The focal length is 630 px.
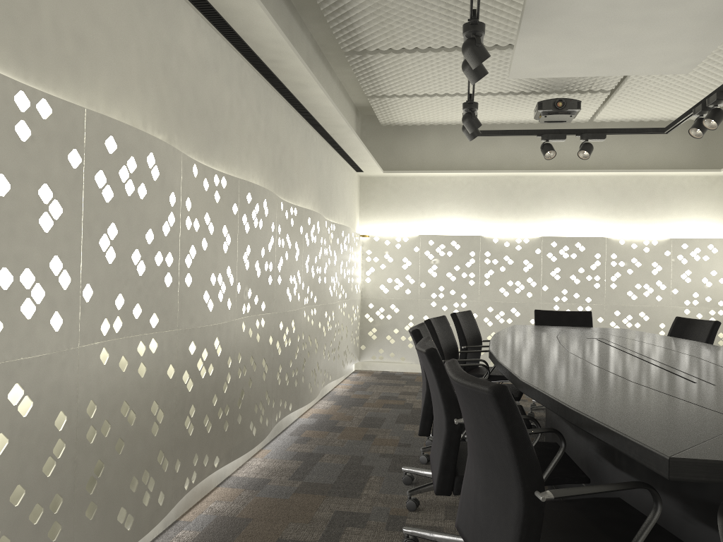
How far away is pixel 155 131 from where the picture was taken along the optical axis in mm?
2220

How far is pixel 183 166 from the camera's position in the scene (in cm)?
232

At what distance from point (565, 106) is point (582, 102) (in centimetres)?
62

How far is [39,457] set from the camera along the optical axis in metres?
1.54

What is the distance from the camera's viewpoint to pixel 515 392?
3.23 m

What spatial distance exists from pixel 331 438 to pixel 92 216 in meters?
2.36

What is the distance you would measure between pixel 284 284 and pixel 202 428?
48.6 inches

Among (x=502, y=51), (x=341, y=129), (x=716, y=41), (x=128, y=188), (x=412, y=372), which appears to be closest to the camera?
(x=128, y=188)

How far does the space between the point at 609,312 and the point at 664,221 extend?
1.05 m

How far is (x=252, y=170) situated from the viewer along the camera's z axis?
3238 mm

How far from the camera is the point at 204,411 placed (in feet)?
8.37

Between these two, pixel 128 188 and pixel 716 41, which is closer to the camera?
pixel 128 188

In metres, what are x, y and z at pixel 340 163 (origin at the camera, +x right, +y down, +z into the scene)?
(-0.18, -0.95, 5.54)

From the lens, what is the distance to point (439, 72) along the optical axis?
4.61 m

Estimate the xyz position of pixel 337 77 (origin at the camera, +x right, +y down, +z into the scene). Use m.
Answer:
(-0.21, -1.64, 5.31)

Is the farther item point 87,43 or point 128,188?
point 128,188

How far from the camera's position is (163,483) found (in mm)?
2188

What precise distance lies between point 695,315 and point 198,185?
5169 mm

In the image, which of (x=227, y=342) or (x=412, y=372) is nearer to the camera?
(x=227, y=342)

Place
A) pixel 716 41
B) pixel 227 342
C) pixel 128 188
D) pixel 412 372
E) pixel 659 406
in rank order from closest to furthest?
pixel 659 406
pixel 128 188
pixel 227 342
pixel 716 41
pixel 412 372

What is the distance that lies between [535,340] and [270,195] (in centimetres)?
159

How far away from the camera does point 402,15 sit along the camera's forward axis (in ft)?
11.9

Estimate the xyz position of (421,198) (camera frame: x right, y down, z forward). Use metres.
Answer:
(0.62, -0.75, 6.46)
